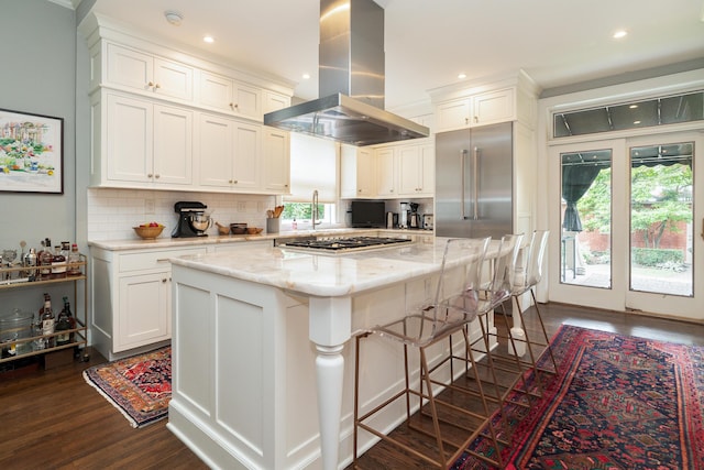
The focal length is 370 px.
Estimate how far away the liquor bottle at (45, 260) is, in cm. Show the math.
Edge pixels: (45, 238), (45, 279)
Actual size ~ 30.2 cm
Apparent size = 279 - 238 = 41 px
Depth = focal length * actual size / apparent size = 370 * 30.2 / 41 = 272.5 cm
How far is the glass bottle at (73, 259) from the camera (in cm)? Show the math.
Edge pixels: (74, 243), (74, 275)
Actual size ~ 25.6 cm
Apparent size = 275 - 243 = 32 px
Depth = focal length * actual size / apparent size = 370 * 25.6 / 32 = 296.0 cm
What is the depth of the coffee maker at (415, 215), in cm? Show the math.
Edge pixels: (414, 202), (414, 228)
Actual size ~ 39.2 cm
Apparent size = 228 - 202 = 26 px
Depth = focal length * actual size / apparent size = 370 * 39.2 / 26 = 557.8 cm
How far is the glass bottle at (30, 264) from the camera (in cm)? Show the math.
Edge pixels: (30, 247), (31, 281)
Actual size ~ 24.7 cm
Apparent size = sqrt((31 - 30)**2 + (281 - 247)**2) = 34 px
Depth = focal length * actual size / apparent size = 370 * 24.7 / 34 = 268.8 cm
